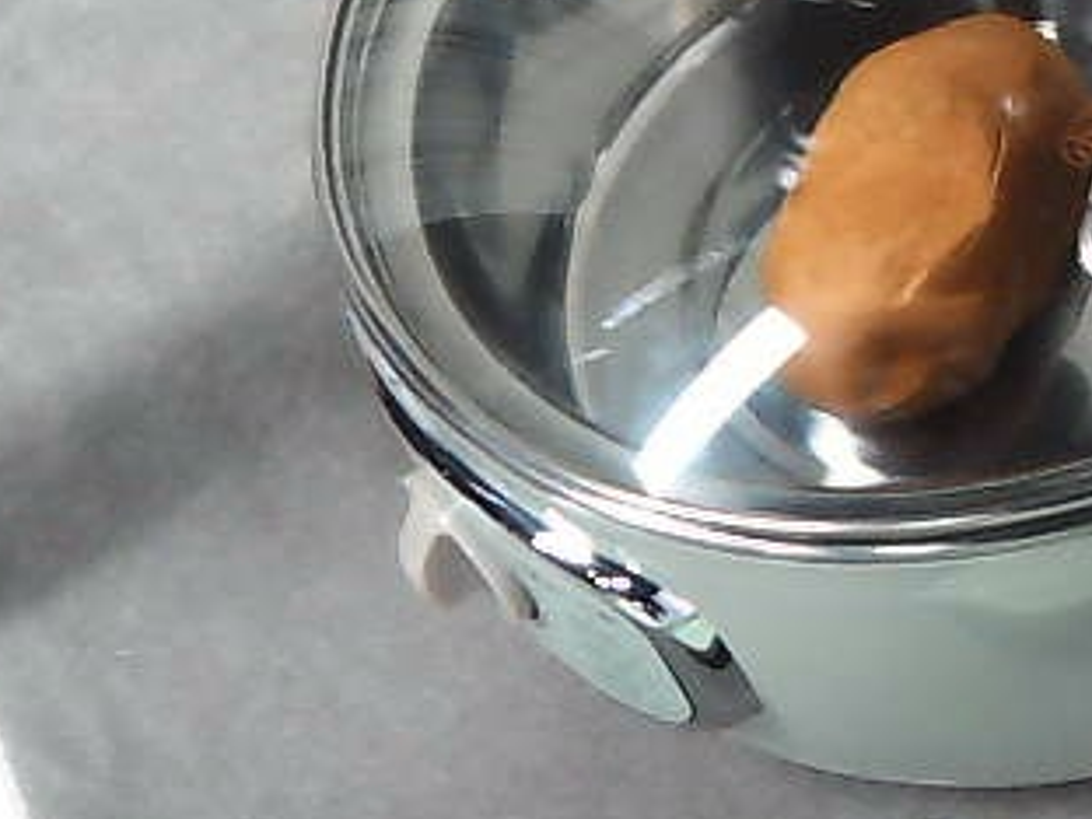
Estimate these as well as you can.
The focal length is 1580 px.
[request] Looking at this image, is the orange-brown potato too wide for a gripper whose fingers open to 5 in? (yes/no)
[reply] No.
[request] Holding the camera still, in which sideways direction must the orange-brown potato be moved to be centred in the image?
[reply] Left.
